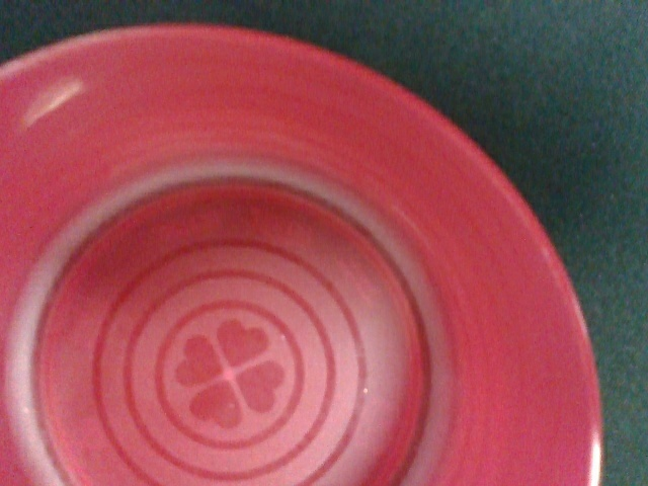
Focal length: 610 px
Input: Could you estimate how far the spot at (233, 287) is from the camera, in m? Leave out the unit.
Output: 0.132
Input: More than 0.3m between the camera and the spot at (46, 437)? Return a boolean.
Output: False
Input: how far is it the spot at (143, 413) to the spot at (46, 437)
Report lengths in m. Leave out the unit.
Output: 0.020
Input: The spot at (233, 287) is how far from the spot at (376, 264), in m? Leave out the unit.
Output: 0.031
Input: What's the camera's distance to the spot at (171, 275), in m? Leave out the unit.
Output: 0.133
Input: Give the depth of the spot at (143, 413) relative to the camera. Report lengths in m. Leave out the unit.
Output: 0.132
